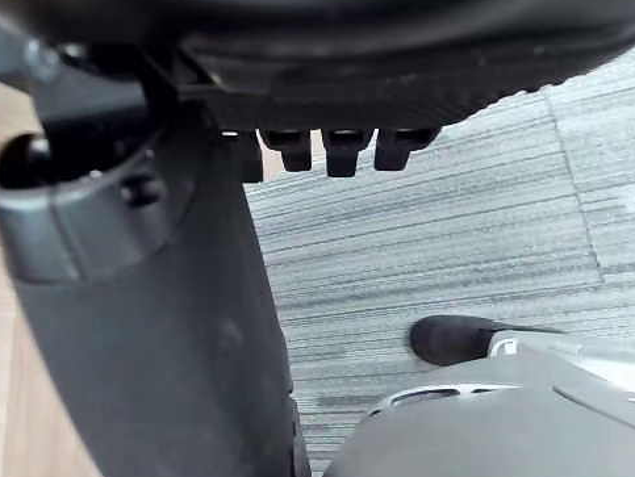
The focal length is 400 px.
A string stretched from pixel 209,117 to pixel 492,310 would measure 58.1 centimetres.
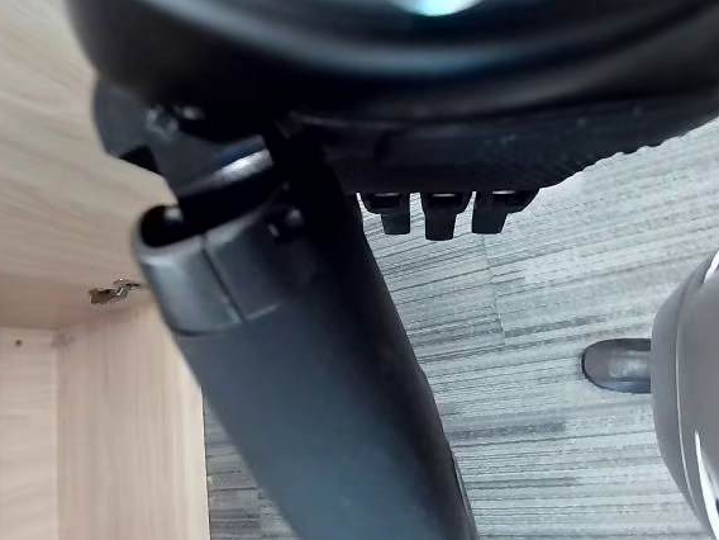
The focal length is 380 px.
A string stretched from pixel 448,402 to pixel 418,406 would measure 56.0 centimetres.
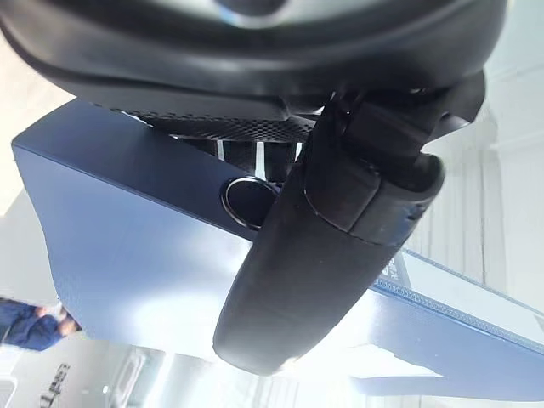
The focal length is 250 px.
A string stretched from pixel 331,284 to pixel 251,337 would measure 3.3 centimetres.
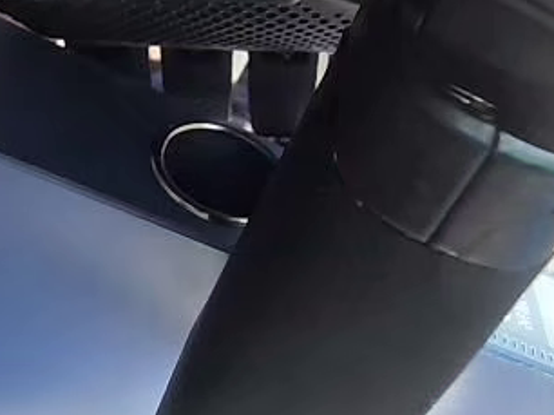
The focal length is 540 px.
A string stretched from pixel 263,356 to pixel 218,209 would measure 4.1 centimetres.
